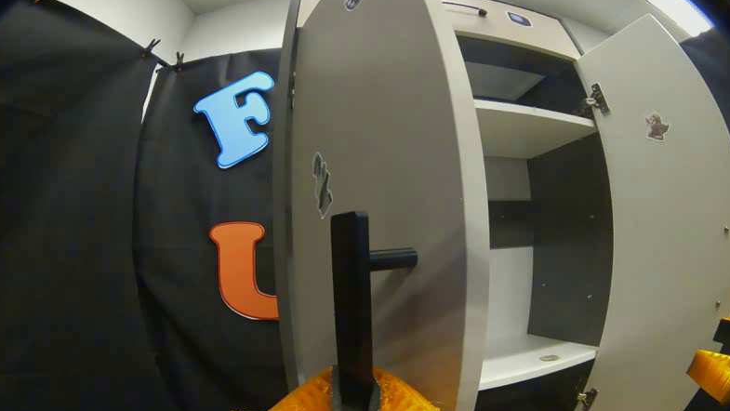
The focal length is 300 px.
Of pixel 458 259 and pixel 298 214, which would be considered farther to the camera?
pixel 298 214

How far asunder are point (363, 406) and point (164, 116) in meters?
1.025

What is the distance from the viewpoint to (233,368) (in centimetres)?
69.4

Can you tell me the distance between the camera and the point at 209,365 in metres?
0.674

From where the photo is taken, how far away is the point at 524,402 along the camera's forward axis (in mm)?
455

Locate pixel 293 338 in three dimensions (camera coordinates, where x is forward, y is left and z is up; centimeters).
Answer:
(29.7, 8.1, -16.8)

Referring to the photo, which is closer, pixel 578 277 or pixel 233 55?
pixel 578 277

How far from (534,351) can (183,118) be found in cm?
116.3

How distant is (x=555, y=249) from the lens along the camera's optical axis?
1.738ft

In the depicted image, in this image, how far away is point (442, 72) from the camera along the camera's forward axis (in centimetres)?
12.9

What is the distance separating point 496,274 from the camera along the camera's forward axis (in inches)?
24.28

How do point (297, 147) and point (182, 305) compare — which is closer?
point (297, 147)

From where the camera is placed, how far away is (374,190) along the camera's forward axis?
178mm

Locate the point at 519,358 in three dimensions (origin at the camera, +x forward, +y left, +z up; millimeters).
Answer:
(415, -282, -301)

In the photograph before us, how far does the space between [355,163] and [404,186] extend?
0.058m

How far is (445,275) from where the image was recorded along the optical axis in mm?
122

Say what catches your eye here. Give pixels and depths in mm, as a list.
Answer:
- door handle (351,290): 115 mm

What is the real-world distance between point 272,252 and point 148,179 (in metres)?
0.461
